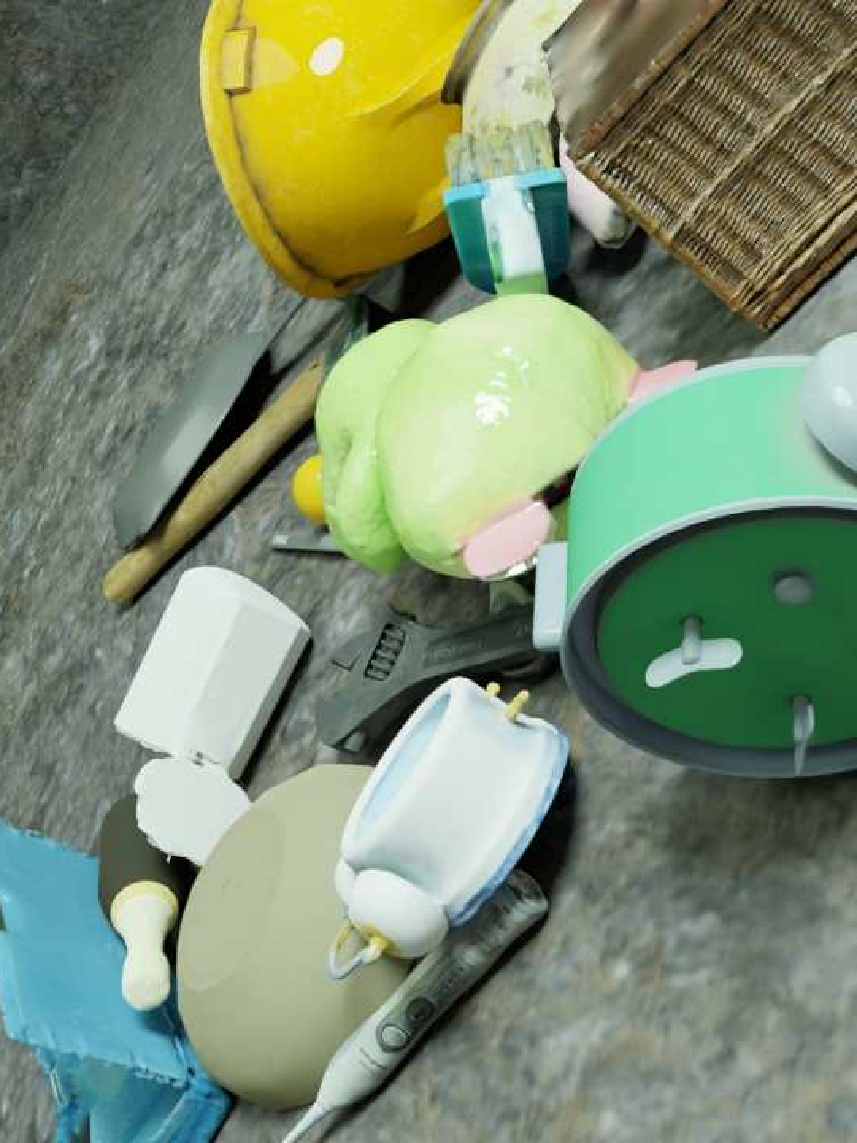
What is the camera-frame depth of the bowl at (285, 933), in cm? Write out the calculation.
Opposite edges: (298, 774), (296, 1108)
Physical span across the view ≈ 14.5 cm
Span in the image = √((298 − 296)² + (1108 − 774)²) = 334 px
Focal length ≈ 1460 px
Distance from the camera = focal length × physical span ÷ span in the image = 1460 × 14.5 ÷ 334 = 63.4 cm
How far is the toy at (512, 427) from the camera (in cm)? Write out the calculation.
Opposite edges: (332, 367), (694, 367)
Physical span across the view ≈ 15.5 cm
Span in the image = 694 − 332 = 362 px
Distance from the camera = focal length × physical span ÷ span in the image = 1460 × 15.5 ÷ 362 = 62.5 cm
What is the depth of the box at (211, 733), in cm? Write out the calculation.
Opposite edges: (253, 581), (157, 849)
Physical span across the view ≈ 14.8 cm
Span in the image = √((253 − 157)² + (849 − 581)²) = 285 px
Distance from the camera = focal length × physical span ÷ span in the image = 1460 × 14.8 ÷ 285 = 75.8 cm
